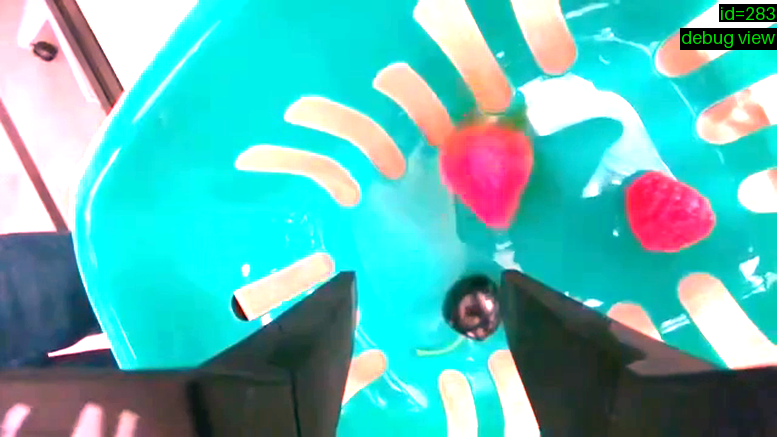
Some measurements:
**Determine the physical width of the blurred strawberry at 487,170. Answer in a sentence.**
The blurred strawberry at 487,170 has a width of 3 centimetres.

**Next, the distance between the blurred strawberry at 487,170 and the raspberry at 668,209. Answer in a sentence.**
Measured in 3D, the distance from the blurred strawberry at 487,170 to the raspberry at 668,209 is 6 centimetres.

